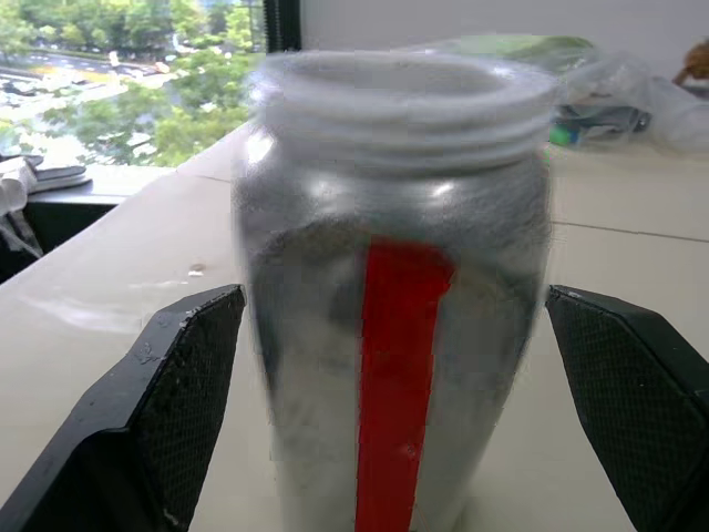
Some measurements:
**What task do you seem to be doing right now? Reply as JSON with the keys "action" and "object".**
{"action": "grasping", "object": "jar"}

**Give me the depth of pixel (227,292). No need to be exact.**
Its depth is about 4 inches.

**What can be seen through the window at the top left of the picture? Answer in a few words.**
Green trees and a road

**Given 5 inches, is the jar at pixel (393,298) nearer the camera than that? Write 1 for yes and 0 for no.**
1

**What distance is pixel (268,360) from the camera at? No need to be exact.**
3 inches, roughly.

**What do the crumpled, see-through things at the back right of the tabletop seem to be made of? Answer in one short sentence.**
They seem to be made of thin, clear plastic.

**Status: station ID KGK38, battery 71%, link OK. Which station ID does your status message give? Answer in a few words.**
KGK38

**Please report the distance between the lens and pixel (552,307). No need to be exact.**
Looks like 4 inches.

